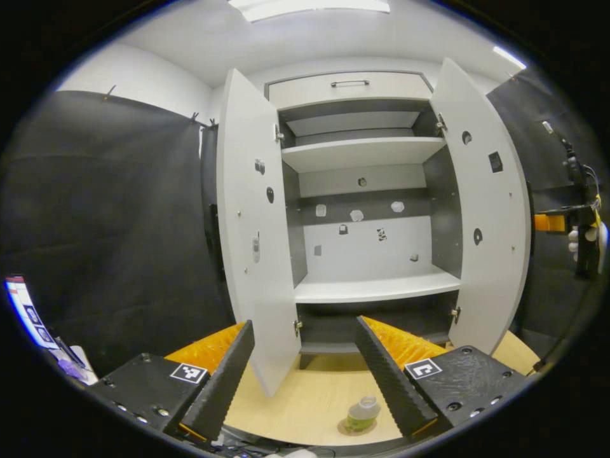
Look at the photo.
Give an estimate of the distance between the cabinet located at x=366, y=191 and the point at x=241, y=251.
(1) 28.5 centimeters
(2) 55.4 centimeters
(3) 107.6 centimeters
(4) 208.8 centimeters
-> 2
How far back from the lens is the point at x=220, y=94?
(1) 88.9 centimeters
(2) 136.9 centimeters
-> 2
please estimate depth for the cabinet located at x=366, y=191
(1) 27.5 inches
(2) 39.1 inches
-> 1
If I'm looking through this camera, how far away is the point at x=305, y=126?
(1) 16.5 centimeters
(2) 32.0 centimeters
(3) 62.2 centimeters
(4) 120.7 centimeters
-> 3
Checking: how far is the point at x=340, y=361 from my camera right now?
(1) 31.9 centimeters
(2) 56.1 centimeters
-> 2
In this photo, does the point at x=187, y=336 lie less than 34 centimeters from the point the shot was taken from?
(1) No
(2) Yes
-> 1
